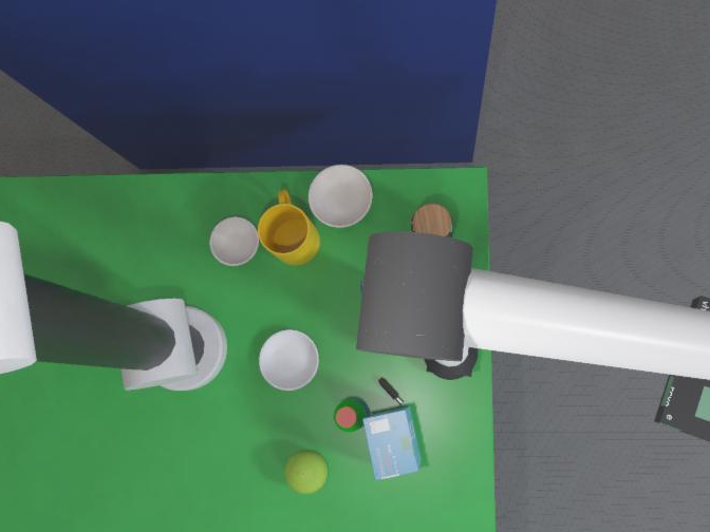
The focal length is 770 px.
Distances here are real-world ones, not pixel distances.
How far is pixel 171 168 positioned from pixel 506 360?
104.1cm

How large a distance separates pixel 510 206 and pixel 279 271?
0.905m

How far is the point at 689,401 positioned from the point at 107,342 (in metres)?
0.686

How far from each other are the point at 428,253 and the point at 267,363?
2.845 ft

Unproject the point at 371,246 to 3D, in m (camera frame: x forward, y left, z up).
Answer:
(0.489, -0.010, 0.012)

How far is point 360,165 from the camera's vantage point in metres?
2.092

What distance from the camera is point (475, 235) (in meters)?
1.298

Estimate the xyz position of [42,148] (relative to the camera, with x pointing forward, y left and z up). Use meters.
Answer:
(2.197, 0.868, 0.328)

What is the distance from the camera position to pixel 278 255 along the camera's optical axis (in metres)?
1.238

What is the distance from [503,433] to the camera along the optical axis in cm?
194.6

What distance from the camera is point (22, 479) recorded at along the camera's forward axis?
131.9cm

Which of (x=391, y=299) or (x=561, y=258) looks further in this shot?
(x=561, y=258)

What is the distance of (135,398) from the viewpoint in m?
1.319

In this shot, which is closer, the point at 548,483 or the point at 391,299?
the point at 391,299

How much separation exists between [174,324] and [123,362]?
0.172 metres

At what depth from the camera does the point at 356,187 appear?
1327mm

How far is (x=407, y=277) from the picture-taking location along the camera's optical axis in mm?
465

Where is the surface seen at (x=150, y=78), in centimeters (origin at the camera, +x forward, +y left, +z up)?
(151.6, 39.5, 36.3)

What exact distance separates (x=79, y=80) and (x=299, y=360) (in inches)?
28.43

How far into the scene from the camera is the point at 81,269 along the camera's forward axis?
53.68 inches
